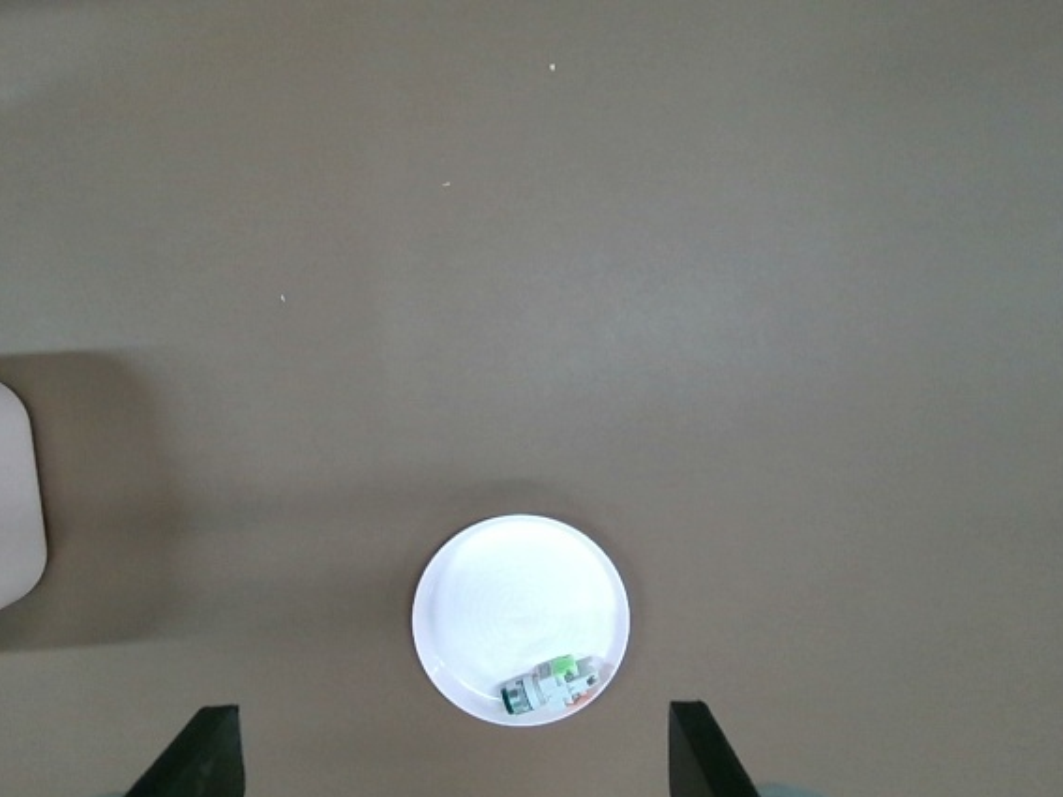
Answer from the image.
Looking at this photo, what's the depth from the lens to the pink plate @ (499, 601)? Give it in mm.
624 mm
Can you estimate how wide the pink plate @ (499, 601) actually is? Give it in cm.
18.6 cm
